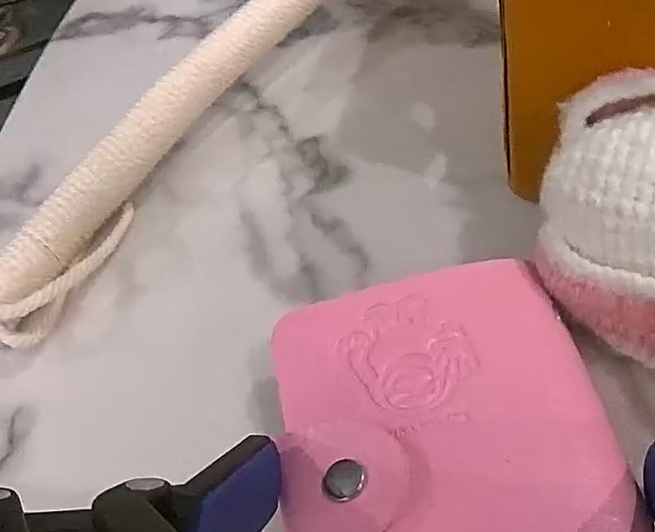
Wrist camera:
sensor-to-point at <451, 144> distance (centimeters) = 24.4
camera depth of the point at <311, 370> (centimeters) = 15.0
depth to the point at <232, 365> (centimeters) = 20.1
